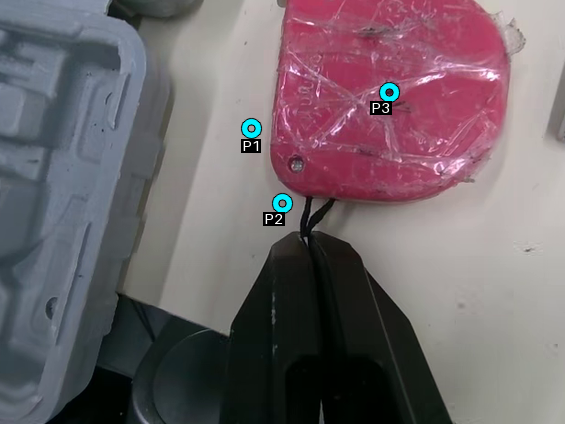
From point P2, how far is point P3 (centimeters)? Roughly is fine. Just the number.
4
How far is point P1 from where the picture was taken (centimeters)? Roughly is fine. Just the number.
11
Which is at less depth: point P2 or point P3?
point P3
